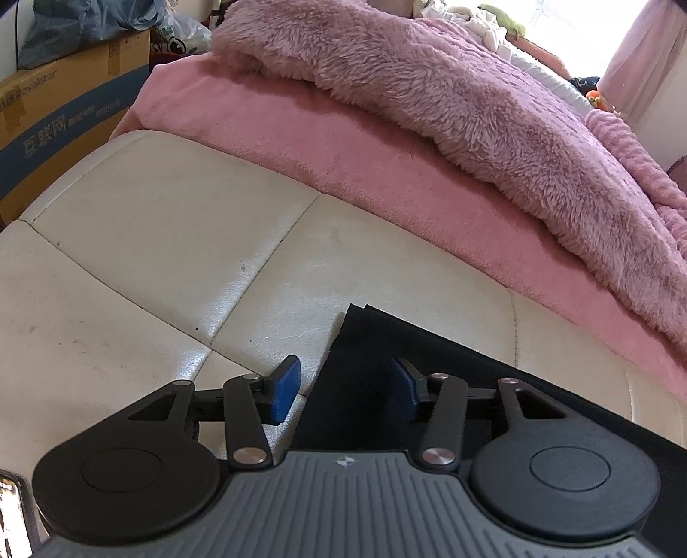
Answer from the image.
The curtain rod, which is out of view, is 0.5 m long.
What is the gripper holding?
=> Nothing visible between its fingers
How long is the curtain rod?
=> 0.5 m
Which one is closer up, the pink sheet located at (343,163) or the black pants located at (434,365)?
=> The black pants.
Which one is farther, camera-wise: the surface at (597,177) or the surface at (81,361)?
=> The surface at (597,177).
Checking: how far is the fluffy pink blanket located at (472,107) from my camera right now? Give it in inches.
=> ~9.6 in.
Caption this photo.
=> A black two-fingered gripper hovers near dark fabric beside a bed with pink bedding.
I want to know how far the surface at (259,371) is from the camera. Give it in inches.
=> ~6.4 in.
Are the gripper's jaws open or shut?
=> The gripper's jaws are open, with a gap between the blue-tipped fingers.
